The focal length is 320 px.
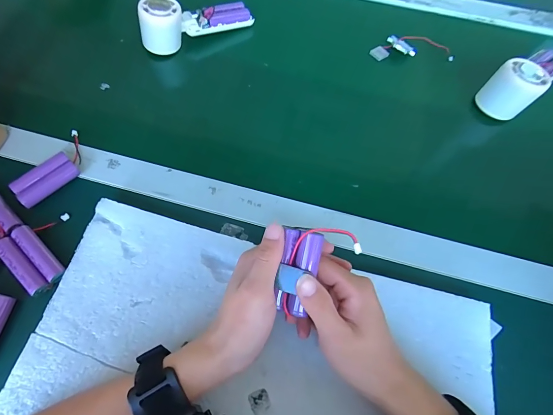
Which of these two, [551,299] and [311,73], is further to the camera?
[311,73]

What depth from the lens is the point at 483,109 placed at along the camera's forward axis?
0.463 m

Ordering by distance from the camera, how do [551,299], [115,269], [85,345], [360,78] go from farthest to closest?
[360,78]
[551,299]
[115,269]
[85,345]

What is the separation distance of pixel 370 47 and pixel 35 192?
48.8 centimetres

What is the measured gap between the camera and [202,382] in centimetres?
22.7

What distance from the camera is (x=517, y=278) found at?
372 mm

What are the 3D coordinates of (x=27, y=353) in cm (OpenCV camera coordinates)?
(-22.2, 13.0, 26.5)

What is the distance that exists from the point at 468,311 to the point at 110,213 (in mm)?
365

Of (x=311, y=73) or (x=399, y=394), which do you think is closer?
(x=399, y=394)

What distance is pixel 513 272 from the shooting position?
1.227 feet

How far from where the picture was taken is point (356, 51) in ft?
1.643

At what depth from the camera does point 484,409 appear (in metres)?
0.293

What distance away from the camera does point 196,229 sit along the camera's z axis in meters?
0.333

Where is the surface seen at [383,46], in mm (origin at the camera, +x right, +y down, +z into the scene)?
(155, -239, 498)

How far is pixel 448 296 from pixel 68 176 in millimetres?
417

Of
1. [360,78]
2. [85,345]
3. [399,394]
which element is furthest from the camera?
[360,78]

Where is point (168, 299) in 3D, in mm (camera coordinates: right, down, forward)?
(-105, 89, 301)

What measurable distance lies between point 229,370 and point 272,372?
73 millimetres

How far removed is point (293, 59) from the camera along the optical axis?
51.5 cm

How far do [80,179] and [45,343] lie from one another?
0.572 feet

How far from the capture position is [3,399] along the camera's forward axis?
0.813 ft

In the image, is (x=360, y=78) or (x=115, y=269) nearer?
(x=115, y=269)

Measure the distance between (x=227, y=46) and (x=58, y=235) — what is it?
1.216 feet
